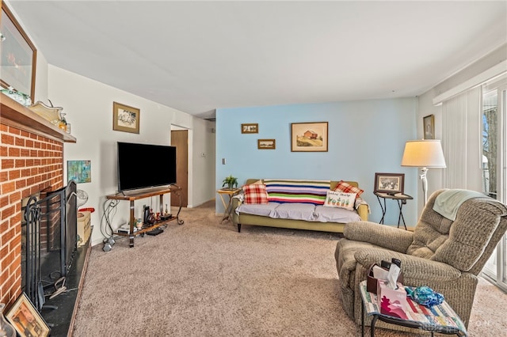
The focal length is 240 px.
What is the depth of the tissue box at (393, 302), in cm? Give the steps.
Endpoints: (401, 284), (401, 318)
Physical size ≈ 18.3 cm
Size in pixels = 318 - 284 = 34 px
Distance from the camera = focal length * physical size / size in pixels = 240 * 18.3 / 34 = 129.2 cm
